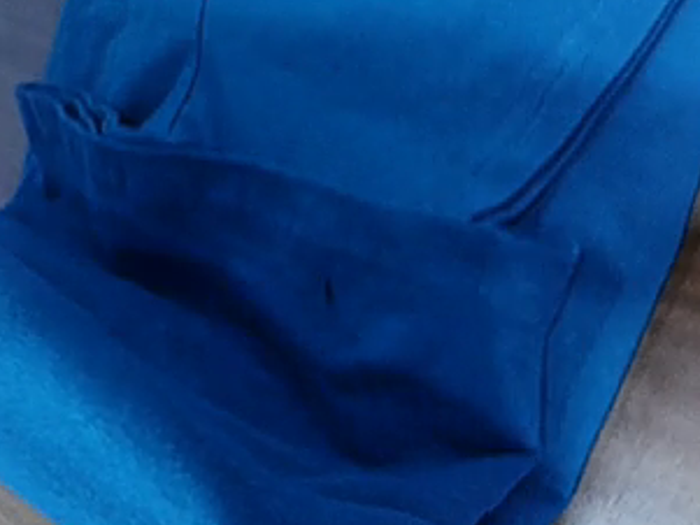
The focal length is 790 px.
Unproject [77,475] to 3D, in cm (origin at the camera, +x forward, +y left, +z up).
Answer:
(10.9, 3.9, -3.2)

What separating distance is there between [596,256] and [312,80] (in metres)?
0.101

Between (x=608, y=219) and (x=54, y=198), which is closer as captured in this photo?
(x=608, y=219)

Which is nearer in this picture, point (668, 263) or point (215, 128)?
point (668, 263)

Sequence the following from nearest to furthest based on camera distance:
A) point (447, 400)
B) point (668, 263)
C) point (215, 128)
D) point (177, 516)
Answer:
1. point (177, 516)
2. point (668, 263)
3. point (447, 400)
4. point (215, 128)

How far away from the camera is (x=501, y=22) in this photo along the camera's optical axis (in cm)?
20.0

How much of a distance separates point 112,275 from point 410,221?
0.365 feet

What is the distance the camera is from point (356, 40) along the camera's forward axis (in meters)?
0.227

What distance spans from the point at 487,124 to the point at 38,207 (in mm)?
181

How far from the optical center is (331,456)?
0.204 metres

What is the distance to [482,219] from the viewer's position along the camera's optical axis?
20.3 centimetres

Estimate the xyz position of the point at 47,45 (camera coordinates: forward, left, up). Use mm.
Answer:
(315, 130, 94)

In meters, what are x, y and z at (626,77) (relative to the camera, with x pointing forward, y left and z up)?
(0.184, -0.070, 0.044)

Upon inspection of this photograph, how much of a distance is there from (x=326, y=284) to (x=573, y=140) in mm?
78

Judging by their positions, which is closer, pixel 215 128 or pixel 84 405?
pixel 84 405

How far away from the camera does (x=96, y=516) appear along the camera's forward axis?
0.355ft

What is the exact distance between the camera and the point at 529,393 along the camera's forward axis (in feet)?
0.630

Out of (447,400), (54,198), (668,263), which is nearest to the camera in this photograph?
(668,263)

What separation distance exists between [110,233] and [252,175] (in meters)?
0.063

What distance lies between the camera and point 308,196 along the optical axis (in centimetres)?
22.7

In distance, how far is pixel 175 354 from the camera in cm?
22.4

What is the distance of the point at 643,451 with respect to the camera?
7.28 inches

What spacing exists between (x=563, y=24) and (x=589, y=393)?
0.301 feet
